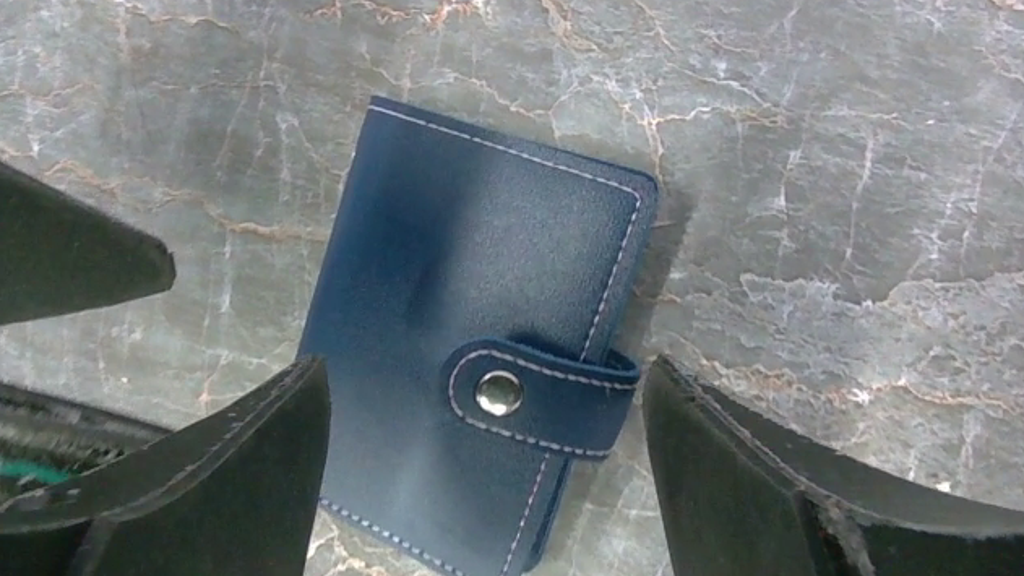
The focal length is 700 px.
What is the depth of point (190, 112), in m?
0.207
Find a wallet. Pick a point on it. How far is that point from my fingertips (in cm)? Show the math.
Where the fingertips would meet: pixel (485, 368), depth ≈ 15.0 cm
Wallet: pixel (489, 237), depth ≈ 15.8 cm
Forward = object depth − fingertip depth = 15.8 − 15.0 = 0.8 cm
Right of the fingertips ≈ 0.1 cm
Down from the fingertips ≈ -2.8 cm
Total distance = √(forward² + right² + down²) = √(0.8² + 0.1² + (-2.8)²) = 2.9 cm
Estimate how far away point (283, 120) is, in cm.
19.7
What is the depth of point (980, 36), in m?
0.144
